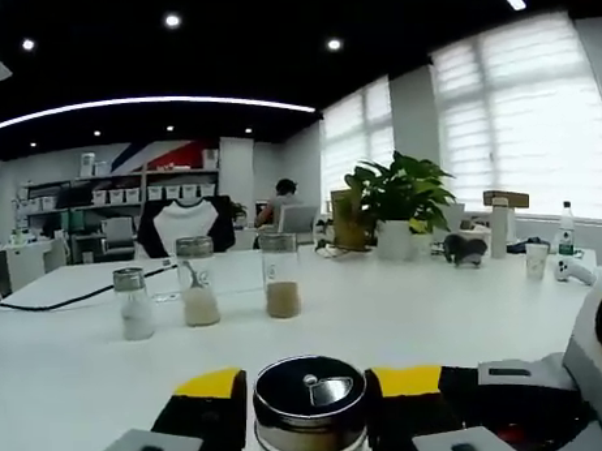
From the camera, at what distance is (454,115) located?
7.201ft

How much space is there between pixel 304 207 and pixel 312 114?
2.540m

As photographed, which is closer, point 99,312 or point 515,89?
point 99,312

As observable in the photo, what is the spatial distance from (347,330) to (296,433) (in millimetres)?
276

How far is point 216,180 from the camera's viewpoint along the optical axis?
4.934m

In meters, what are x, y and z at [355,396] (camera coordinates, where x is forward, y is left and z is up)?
(0.086, -0.020, -0.063)

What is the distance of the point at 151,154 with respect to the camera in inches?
183.05

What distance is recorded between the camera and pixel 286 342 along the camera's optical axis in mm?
308

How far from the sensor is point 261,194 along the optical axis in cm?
533.0

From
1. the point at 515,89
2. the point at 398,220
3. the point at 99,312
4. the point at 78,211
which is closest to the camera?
the point at 99,312

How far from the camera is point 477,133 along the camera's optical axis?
6.531ft

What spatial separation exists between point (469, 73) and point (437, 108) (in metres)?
0.534

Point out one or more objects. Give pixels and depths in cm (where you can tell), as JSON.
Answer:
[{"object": "potted plant", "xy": [394, 201], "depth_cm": 84.9}, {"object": "white desk", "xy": [52, 370]}]

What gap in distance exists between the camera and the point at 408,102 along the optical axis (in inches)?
104.95

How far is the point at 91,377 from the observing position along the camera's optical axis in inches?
7.35

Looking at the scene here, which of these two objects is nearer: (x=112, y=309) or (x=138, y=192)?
(x=112, y=309)

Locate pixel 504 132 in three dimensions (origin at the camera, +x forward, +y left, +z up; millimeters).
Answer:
(1736, -1690, 833)

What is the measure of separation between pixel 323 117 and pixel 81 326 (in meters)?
4.520
